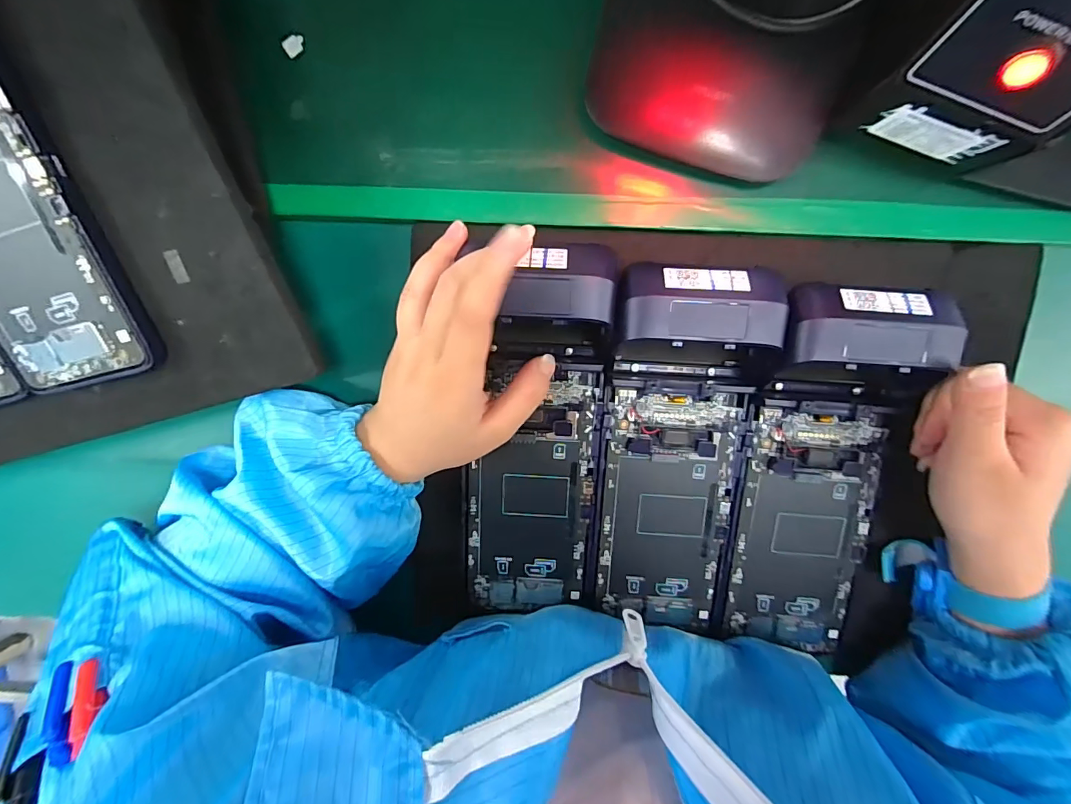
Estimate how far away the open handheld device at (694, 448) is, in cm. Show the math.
Edges: (710, 265), (660, 623)
Real size ≈ 19.6 cm
Apparent size = √((710 - 660)² + (623 - 265)²) = 361 px
Focal length ≈ 460 px
Distance from the camera = focal length × real size / apparent size = 460 × 19.6 / 361 = 25.0 cm
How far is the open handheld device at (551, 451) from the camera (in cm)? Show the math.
Edges: (553, 245), (518, 610)
Real size ≈ 21.4 cm
Apparent size = √((553 - 518)² + (610 - 245)²) = 367 px
Distance from the camera = focal length × real size / apparent size = 460 × 21.4 / 367 = 26.8 cm
